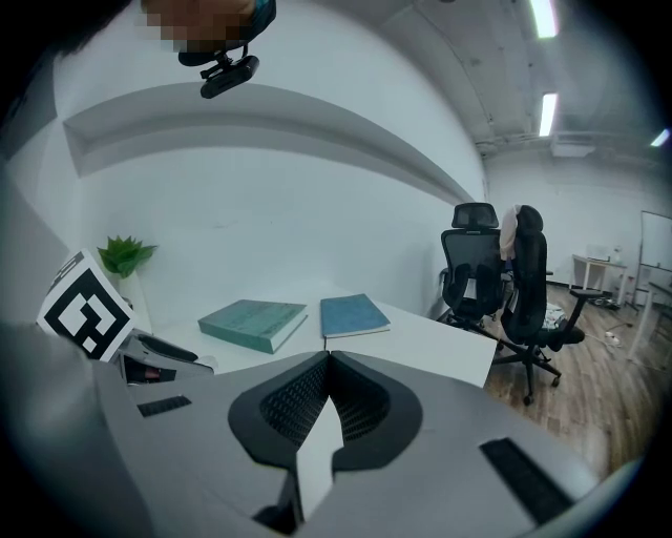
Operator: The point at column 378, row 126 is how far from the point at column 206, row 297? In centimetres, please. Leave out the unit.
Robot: 97.5
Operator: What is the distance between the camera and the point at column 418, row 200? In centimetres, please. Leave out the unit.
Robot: 105.2
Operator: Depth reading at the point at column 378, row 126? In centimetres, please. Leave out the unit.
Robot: 56.1
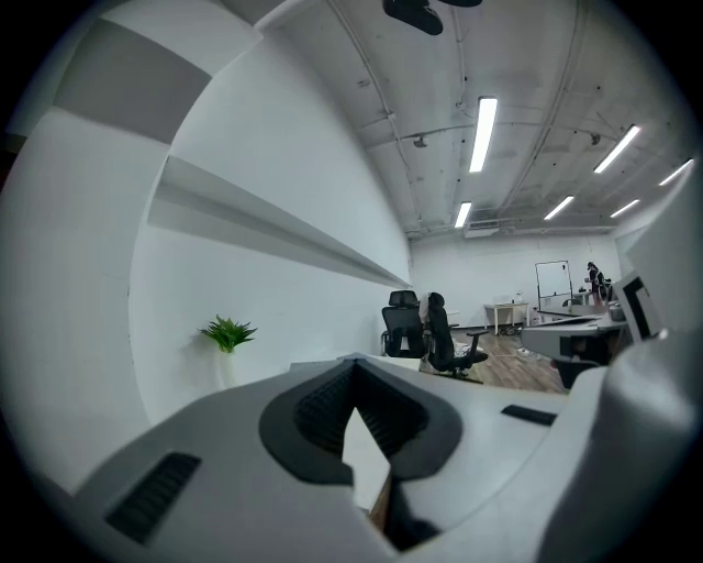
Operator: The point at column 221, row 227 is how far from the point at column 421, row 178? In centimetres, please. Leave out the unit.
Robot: 320.7
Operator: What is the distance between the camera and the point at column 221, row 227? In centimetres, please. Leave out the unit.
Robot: 51.7
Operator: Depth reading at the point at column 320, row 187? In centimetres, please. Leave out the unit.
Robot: 86.9
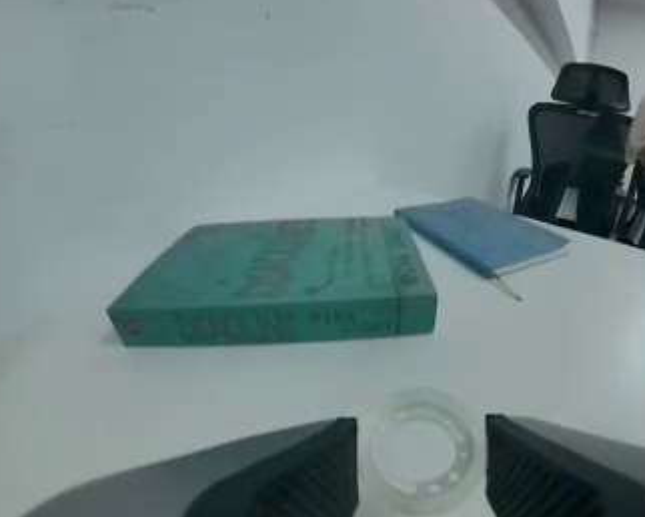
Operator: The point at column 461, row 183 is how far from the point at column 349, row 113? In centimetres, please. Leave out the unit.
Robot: 60.8
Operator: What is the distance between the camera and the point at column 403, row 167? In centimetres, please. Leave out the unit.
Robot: 68.0
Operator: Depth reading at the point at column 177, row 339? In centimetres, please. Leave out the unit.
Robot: 23.2
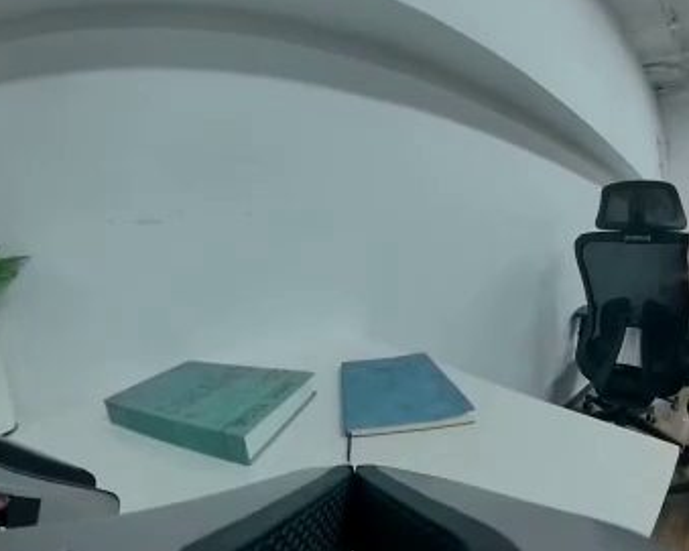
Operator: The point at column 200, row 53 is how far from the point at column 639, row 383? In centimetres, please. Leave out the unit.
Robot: 169.9
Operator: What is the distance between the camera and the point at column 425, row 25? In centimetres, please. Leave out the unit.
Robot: 59.9
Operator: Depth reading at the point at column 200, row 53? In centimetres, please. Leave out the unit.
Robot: 50.3
